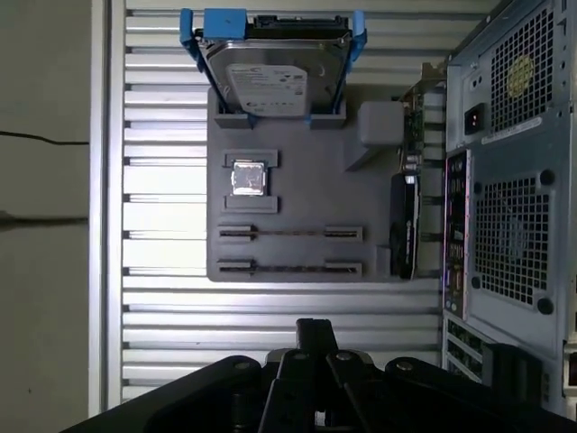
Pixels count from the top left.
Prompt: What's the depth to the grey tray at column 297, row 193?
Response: The z-distance from the camera to the grey tray at column 297, row 193 is 14.6 in.

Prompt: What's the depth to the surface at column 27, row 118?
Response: The z-distance from the camera to the surface at column 27, row 118 is 46.3 in.

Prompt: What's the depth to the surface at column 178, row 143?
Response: The z-distance from the camera to the surface at column 178, row 143 is 14.9 in.

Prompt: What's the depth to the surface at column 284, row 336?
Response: The z-distance from the camera to the surface at column 284, row 336 is 14.9 in.

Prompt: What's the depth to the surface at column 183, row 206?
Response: The z-distance from the camera to the surface at column 183, row 206 is 14.9 in.

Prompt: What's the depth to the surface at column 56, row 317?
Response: The z-distance from the camera to the surface at column 56, row 317 is 45.7 in.

